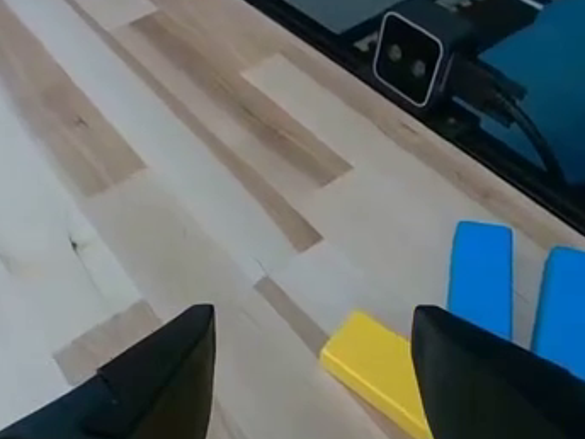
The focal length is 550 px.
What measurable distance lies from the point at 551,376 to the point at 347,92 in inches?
11.22

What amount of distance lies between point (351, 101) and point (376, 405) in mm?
190

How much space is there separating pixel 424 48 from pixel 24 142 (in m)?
0.23

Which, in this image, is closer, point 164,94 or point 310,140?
point 310,140

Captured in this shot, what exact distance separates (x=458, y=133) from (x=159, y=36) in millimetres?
215

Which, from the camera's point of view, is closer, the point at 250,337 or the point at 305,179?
the point at 250,337

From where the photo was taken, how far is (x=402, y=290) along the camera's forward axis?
0.831 ft

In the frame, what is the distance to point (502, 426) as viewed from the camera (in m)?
0.07

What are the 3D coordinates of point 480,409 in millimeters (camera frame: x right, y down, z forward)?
(27, 27, 79)

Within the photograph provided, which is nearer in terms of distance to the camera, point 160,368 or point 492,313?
point 160,368

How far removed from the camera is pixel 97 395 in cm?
6.6

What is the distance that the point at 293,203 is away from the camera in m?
0.29

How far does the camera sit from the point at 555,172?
0.970 ft

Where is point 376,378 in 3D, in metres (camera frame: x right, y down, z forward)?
(0.032, 0.061, 0.210)

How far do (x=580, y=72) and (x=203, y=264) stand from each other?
2.023 feet

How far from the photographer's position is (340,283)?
0.839 ft

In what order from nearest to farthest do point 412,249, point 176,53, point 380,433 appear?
point 380,433, point 412,249, point 176,53

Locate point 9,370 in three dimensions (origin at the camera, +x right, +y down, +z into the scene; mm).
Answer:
(-122, 65, 229)

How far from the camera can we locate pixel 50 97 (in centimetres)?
34.4

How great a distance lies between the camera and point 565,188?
29.0 cm

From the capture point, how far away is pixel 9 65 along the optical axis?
36.7cm

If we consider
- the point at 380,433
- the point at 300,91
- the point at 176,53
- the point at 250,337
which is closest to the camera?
the point at 380,433

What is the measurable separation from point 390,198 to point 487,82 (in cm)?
7.7
